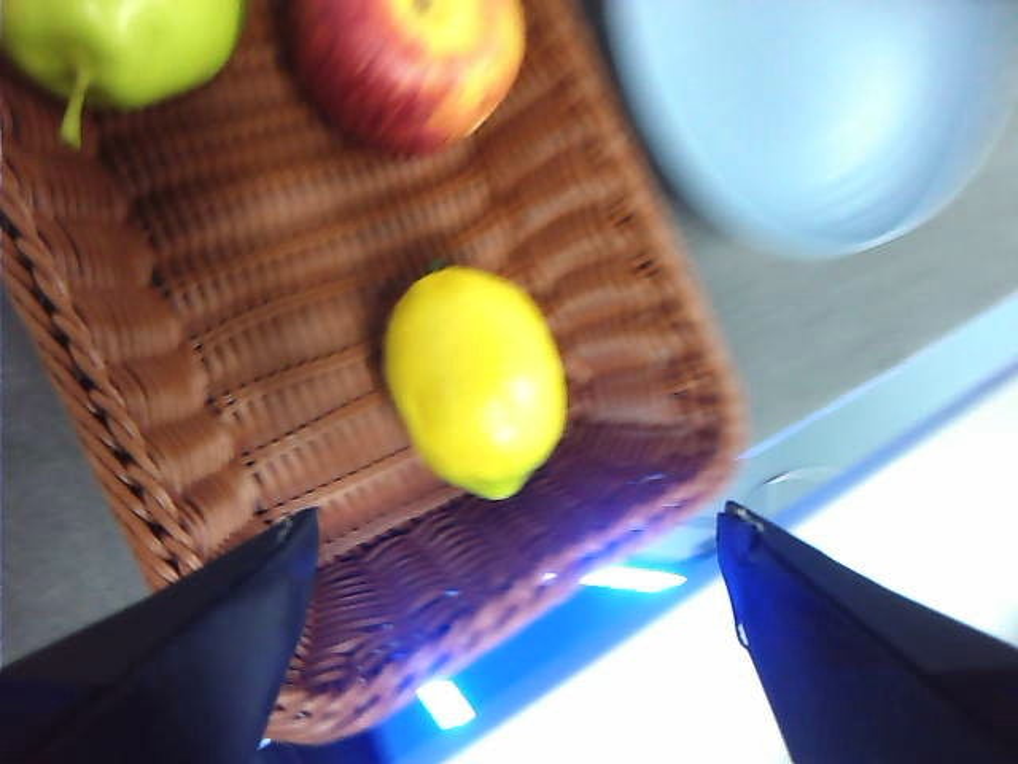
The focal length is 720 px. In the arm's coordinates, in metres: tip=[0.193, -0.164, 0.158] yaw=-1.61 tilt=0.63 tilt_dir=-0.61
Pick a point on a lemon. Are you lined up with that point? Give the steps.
Lemon: pixel (474, 381)
Spot straight below the gripper: (378, 516)
Error right in the image ≈ 0.019 m
Error up in the image ≈ 0.042 m
Image right, in the arm's axes = (cos(yaw), sin(yaw)) = (cos(-1.61), sin(-1.61)) = (-0.039, -0.999)
Image up, in the arm's axes = (-sin(yaw), cos(yaw)) = (0.999, -0.039)
Move = error right × image right + error up × image up = 0.019 × (-0.039, -0.999) + 0.042 × (0.999, -0.039) = (0.041, -0.021) m
New position = tip + move = (0.193, -0.164) + (0.041, -0.021) = (0.234, -0.185) m
Distance to move = √(0.041² + (-0.021)²) = 0.046 m
Lined up (within 0.02 m)? 0.046 ≥ 0.02, so no
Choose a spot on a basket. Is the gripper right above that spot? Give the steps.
Basket: pixel (256, 319)
Spot straight below the gripper: (378, 516)
Error right in the image ≈ -0.045 m
Error up in the image ≈ 0.068 m
Image right, in the arm's axes = (cos(yaw), sin(yaw)) = (cos(-1.61), sin(-1.61)) = (-0.039, -0.999)
Image up, in the arm's axes = (-sin(yaw), cos(yaw)) = (0.999, -0.039)
Move = error right × image right + error up × image up = -0.045 × (-0.039, -0.999) + 0.068 × (0.999, -0.039) = (0.070, 0.042) m
New position = tip + move = (0.193, -0.164) + (0.070, 0.042) = (0.263, -0.122) m
Distance to move = √(0.070² + 0.042²) = 0.082 m
Lined up (within 0.02 m)? 0.082 ≥ 0.02, so no
